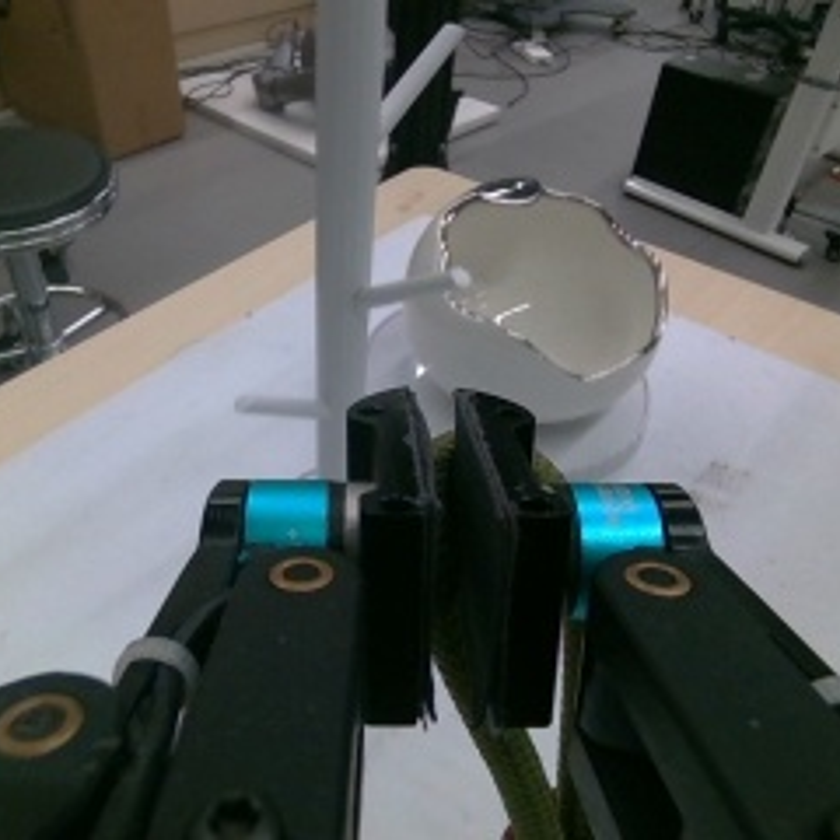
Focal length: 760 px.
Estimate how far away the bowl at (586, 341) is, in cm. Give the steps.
Physical span: about 13.2 cm
Edge pixels: (411, 257), (655, 342)
Span in the image = sqrt((655 - 411)^2 + (342 - 257)^2) = 258 px
Distance = focal length * physical span / span in the image = 760 * 13.2 / 258 = 38.9 cm
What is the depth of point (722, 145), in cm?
193.8
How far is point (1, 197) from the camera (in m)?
1.030
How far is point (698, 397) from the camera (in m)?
0.458
